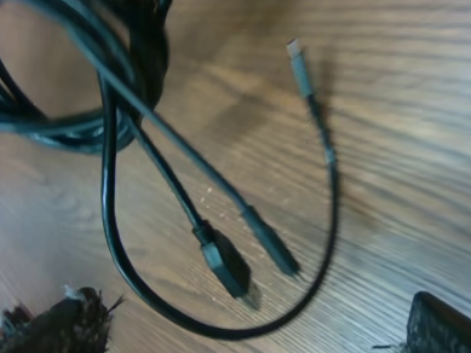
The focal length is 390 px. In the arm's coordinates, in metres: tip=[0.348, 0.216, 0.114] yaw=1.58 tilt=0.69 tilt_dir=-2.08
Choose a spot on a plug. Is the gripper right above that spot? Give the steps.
Plug: at (227, 264)
Going straight down, the gripper lands at: (410, 215)
Gap right in the picture ≈ -0.056 m
Gap up in the picture ≈ -0.015 m
Picture right, in the arm's axes = (cos(yaw), sin(yaw)) = (cos(1.58), sin(1.58)) = (-0.009, 1.000)
Picture up, in the arm's axes = (-sin(yaw), cos(yaw)) = (-1.000, -0.009)
Move = gap right × picture right + gap up × picture up = -0.056 × (-0.009, 1.000) + (-0.015) × (-1.000, -0.009) = (0.016, -0.056) m
Goal = tip + move = (0.348, 0.216) + (0.016, -0.056) = (0.364, 0.160) m
Distance to move = √(0.016² + (-0.056)²) = 0.058 m
Lined up (within 0.02 m)? 0.058 ≥ 0.02, so no
